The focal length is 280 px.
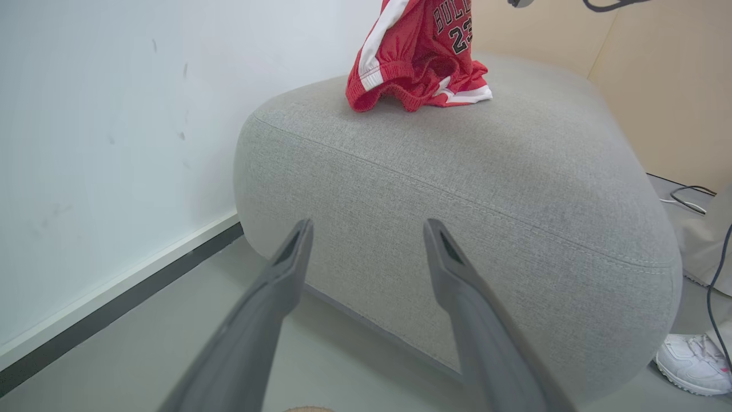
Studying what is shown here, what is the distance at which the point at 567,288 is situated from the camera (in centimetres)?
23.9

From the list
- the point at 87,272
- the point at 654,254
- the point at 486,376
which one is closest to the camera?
the point at 486,376

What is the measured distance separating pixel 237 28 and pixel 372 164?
13.98 inches

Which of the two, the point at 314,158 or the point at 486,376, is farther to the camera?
the point at 314,158

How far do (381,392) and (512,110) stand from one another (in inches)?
17.68

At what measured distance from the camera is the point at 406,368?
0.436 m

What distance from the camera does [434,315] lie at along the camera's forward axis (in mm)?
308

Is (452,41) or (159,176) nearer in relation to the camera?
(452,41)

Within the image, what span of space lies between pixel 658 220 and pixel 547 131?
148 mm

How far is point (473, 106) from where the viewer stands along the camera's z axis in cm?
37.6

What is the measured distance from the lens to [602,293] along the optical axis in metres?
0.232

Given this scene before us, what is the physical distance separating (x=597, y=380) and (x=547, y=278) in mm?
123

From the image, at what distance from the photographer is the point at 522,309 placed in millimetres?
257

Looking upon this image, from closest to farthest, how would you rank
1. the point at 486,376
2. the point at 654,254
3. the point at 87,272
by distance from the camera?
the point at 486,376 < the point at 654,254 < the point at 87,272

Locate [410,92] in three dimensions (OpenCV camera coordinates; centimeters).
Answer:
(5.1, -14.7, 32.5)

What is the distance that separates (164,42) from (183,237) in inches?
12.13

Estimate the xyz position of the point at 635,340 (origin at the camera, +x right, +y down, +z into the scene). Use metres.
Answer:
(0.238, 0.110, 0.232)

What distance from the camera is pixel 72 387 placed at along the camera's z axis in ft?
1.123

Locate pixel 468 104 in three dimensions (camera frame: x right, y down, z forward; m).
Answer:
(0.140, -0.156, 0.380)

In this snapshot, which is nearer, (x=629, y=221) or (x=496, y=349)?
(x=496, y=349)

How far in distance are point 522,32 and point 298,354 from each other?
3.961 feet

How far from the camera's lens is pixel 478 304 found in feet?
0.254

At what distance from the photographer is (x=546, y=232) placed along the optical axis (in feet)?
0.808
